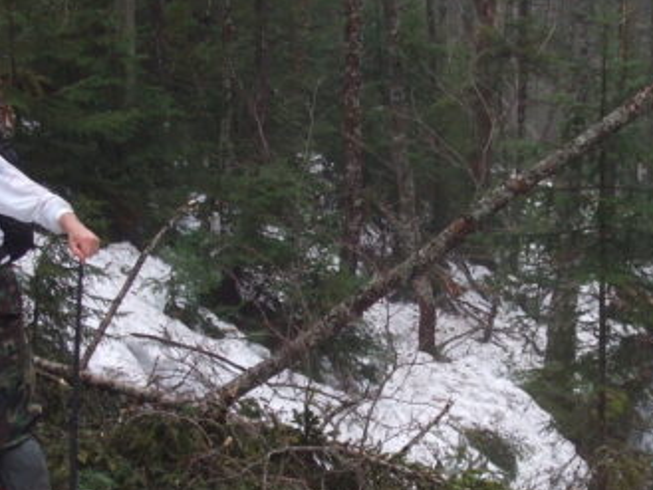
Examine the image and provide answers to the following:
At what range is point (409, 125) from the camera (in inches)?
684

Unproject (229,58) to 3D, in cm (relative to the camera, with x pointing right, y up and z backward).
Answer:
(-147, 284, -1338)

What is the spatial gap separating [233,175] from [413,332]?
5.35 meters

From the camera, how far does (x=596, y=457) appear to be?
599cm

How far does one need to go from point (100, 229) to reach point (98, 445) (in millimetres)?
4854

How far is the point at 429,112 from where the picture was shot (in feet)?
55.0

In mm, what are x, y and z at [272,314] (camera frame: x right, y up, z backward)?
(-745, -987, -11971)

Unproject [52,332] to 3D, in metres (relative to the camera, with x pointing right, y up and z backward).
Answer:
(-1.69, -0.55, -5.33)

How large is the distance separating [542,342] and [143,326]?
862 centimetres

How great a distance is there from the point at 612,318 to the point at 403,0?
12530mm

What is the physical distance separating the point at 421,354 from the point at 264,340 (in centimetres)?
305

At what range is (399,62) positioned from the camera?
54.6 feet

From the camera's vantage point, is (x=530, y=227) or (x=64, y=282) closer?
(x=64, y=282)

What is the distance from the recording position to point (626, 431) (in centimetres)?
883

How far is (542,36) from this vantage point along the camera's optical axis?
15.9 m

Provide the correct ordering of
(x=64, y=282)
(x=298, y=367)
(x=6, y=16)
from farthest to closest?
(x=298, y=367) → (x=6, y=16) → (x=64, y=282)

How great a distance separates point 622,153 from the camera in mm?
7733

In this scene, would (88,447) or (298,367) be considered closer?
(88,447)

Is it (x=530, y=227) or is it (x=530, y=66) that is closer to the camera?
(x=530, y=227)

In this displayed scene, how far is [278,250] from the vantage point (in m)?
10.9

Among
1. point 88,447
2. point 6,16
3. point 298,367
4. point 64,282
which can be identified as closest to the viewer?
point 88,447

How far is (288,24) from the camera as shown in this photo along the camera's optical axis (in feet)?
53.9

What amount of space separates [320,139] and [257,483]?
42.0 feet
